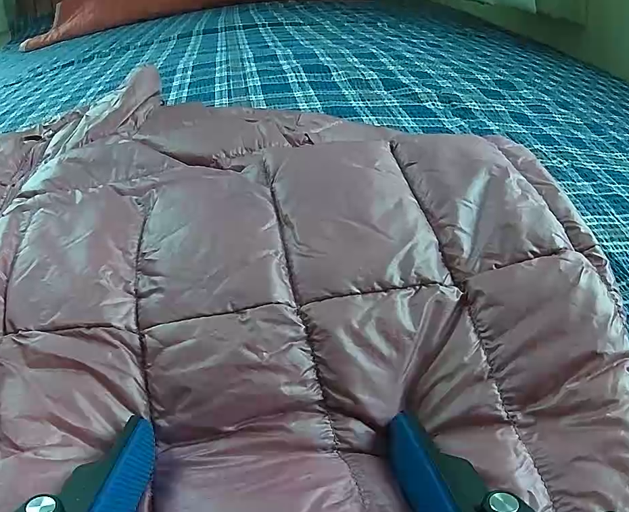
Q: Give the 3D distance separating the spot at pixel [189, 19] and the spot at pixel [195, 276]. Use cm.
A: Around 83.6 cm
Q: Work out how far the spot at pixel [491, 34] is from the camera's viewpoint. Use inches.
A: Around 26.6 in
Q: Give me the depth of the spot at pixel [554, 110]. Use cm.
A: Around 33.0 cm
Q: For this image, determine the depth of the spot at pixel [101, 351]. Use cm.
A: Around 10.3 cm
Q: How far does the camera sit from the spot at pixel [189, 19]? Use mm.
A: Around 745 mm
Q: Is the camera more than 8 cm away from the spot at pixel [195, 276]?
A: Yes
